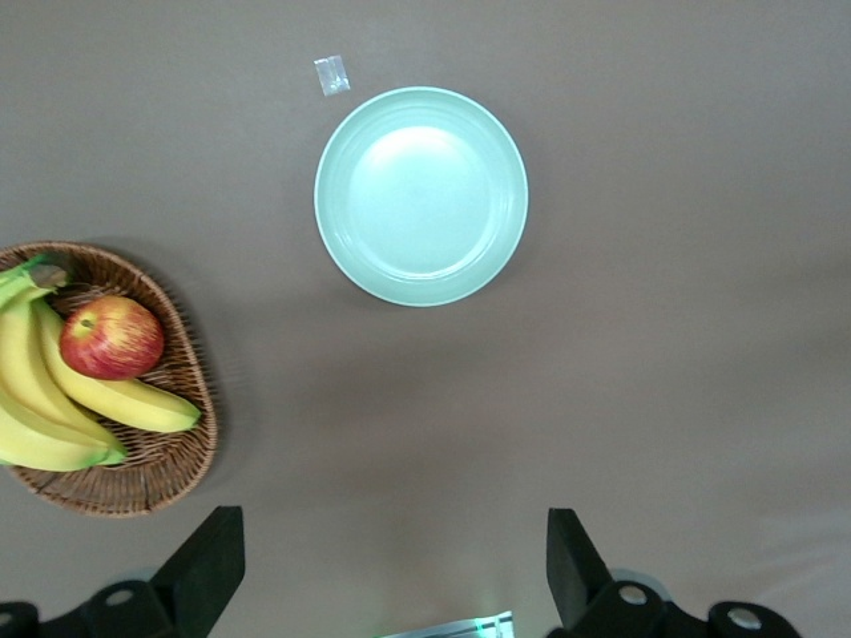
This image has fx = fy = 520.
To move the red-yellow apple near <111, 339> off the picture by the shortest route, should it be slid right or left?
Answer:
left
To line up the gripper with the red-yellow apple near <111, 339>, which way, right or left, should the red-yellow apple near <111, 339> be moved in the camera's view?
Answer:
right
